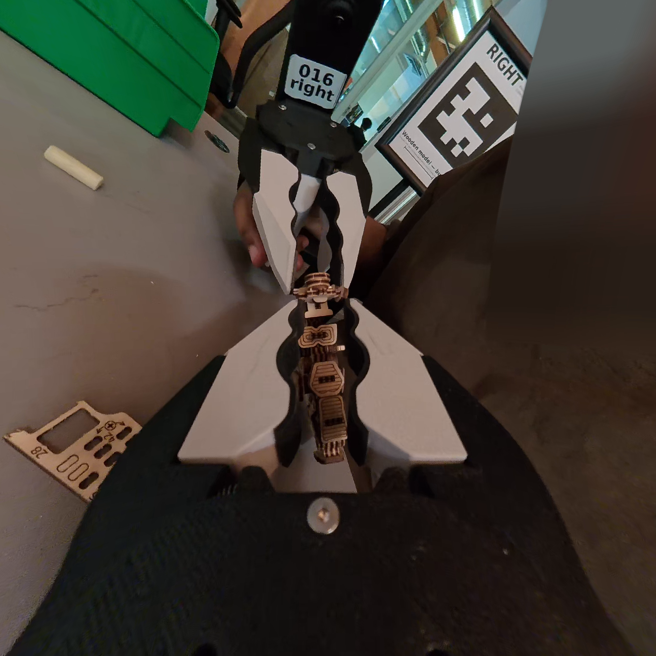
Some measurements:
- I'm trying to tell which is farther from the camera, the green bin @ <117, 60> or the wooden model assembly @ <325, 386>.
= green bin
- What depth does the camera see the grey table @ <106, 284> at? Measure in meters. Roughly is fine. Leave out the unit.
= 0.14
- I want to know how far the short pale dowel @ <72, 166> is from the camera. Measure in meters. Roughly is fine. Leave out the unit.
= 0.16
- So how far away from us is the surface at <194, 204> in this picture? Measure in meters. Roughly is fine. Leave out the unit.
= 0.25
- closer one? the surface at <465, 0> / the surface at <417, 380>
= surface at <417, 380>
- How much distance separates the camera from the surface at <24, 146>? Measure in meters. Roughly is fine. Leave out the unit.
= 0.15
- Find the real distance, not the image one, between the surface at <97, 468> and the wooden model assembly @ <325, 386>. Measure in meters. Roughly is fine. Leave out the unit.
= 0.09
